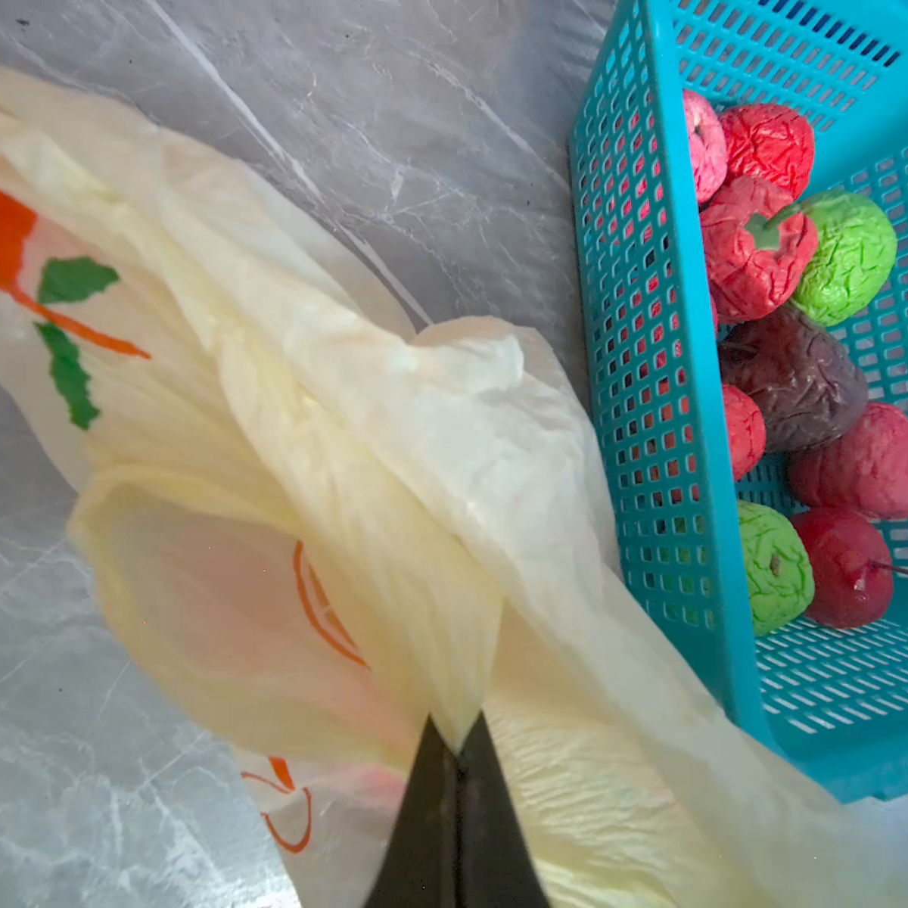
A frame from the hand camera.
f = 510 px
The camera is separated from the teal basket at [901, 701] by 210 mm.
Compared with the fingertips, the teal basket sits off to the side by 183 mm right.
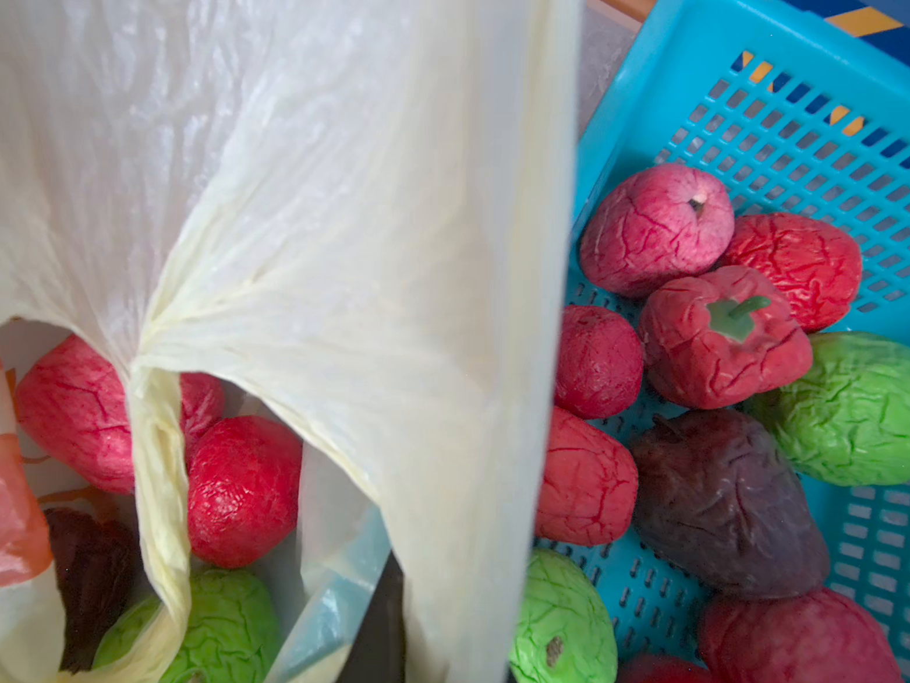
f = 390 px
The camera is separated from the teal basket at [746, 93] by 212 mm.
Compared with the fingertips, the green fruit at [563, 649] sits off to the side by 52 mm right.
